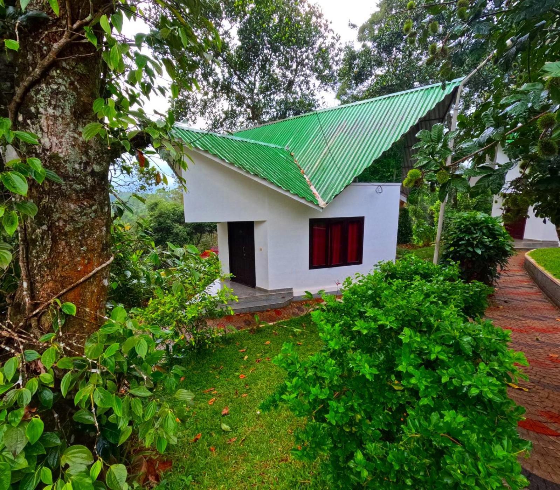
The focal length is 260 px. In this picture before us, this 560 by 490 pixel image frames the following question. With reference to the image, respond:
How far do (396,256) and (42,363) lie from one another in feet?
41.8

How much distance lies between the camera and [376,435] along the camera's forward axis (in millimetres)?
1579

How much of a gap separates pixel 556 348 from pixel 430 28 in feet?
17.0

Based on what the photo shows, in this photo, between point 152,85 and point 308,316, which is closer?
point 152,85

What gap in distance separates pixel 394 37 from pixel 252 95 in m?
8.21

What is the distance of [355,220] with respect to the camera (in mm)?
8406

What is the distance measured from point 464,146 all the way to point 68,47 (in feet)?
9.79

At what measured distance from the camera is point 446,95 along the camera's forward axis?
7500mm

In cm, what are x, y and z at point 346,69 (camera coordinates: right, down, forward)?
(396, -1038, 1542)

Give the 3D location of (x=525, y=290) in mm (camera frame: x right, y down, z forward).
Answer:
(6905, 1284, 7312)

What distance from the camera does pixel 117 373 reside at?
4.94 ft

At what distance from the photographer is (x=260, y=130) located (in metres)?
11.8

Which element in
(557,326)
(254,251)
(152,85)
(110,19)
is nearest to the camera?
(110,19)

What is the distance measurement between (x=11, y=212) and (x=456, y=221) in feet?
25.8

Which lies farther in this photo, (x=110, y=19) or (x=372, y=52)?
(x=372, y=52)

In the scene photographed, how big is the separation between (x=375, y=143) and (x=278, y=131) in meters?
4.70

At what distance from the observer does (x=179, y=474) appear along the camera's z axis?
2455 mm

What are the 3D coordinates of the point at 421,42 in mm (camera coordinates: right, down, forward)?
(1657, -2366, 3041)

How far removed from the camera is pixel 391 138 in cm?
719

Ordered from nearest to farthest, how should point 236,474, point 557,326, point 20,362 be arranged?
point 20,362
point 236,474
point 557,326

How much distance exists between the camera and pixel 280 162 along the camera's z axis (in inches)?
321

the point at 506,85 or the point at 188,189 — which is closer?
the point at 506,85

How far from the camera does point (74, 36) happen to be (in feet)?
4.63
